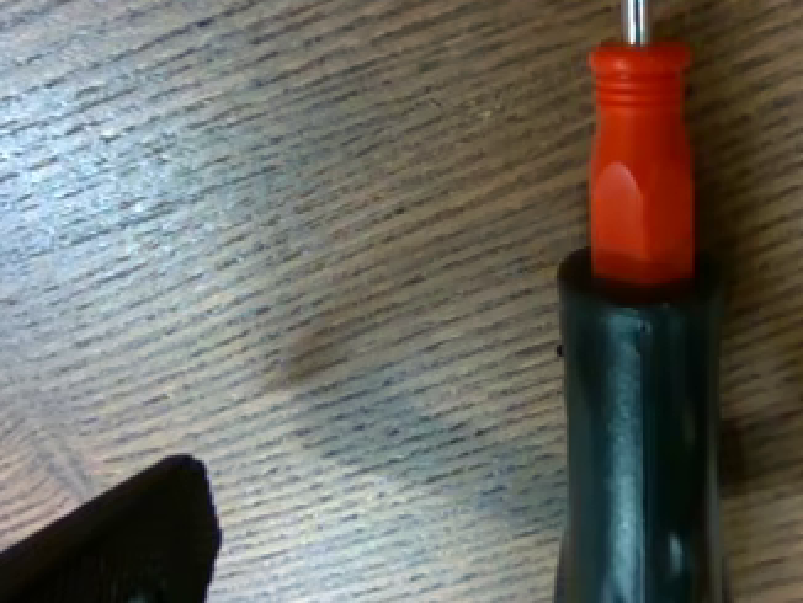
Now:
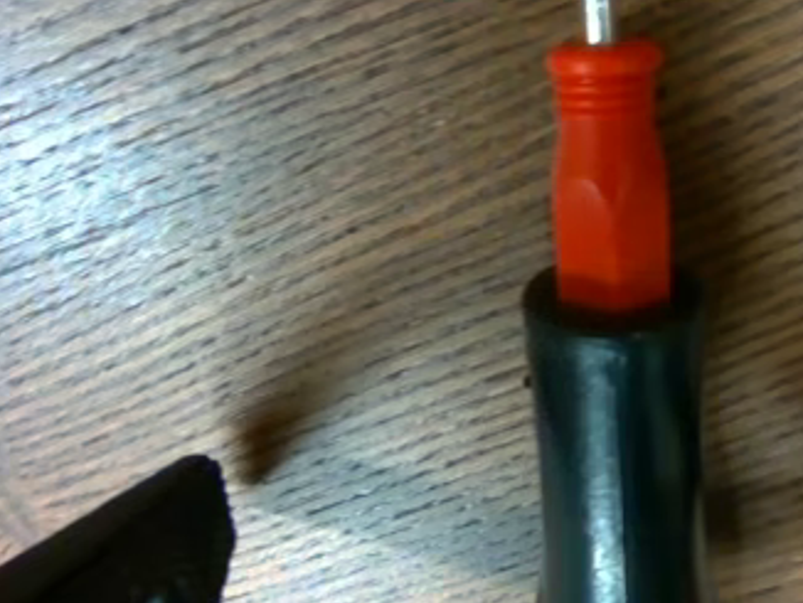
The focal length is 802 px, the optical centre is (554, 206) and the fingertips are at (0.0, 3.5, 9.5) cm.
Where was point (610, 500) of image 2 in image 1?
[633, 458]
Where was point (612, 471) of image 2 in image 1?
[635, 431]
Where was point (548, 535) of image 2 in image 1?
[573, 493]
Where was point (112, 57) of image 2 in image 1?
[189, 47]
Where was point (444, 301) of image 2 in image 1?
[482, 278]
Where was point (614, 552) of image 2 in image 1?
[634, 506]
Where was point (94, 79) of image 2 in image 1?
[173, 67]
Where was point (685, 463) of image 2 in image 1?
[699, 433]
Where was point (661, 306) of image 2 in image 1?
[685, 283]
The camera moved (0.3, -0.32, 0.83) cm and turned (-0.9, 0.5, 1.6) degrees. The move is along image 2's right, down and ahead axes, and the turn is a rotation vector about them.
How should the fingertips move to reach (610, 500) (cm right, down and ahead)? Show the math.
In image 1: (633, 458)
Lens distortion: small
Corrected for the turn = (633, 458) rotated by (0.9, -0.5, -1.6) degrees = (632, 442)
Shift in y = 442 - 500 = -58 px
Pixels from centre = 442 - 206 = 236 px
Depth = (focal length × move down - pixels from centre × move ahead) / shift = (802 × (-0.32) - 236 × 0.83) / (-58) = (-256.64 - 195.88) / (-58) = -452.52 / (-58) = 7.8 cm
Right of the camera = (x - centre x) × depth / focal length = (610 - 554) × 7.8 / 802 = 0.5 cm
Down from the camera = (y - centre y) × depth / focal length = (500 - 206) × 7.8 / 802 = 2.9 cm
From the fingertips = (right, down, depth) - fingertips = (0.5, 2.9, 7.8) - (0.0, 3.5, 9.5) = (0.5, -0.6, -1.7) cm
Between the fingers? maybe
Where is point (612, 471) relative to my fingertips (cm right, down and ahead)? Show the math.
In image 1: (635, 431)
Lens distortion: small
Corrected for the turn = (635, 431) rotated by (0.9, -0.5, -1.6) degrees = (634, 415)
Shift in y = 415 - 471 = -56 px
Pixels from centre = 415 - 206 = 209 px
Depth = (focal length × move down - pixels from centre × move ahead) / shift = (802 × (-0.32) - 209 × 0.83) / (-56) = (-256.64 - 173.47) / (-56) = -430.11 / (-56) = 7.7 cm
Right of the camera = (x - centre x) × depth / focal length = (612 - 554) × 7.7 / 802 = 0.6 cm
Down from the camera = (y - centre y) × depth / focal length = (471 - 206) × 7.7 / 802 = 2.5 cm
From the fingertips = (right, down, depth) - fingertips = (0.6, 2.5, 7.7) - (0.0, 3.5, 9.5) = (0.6, -1.0, -1.8) cm
Between the fingers? maybe
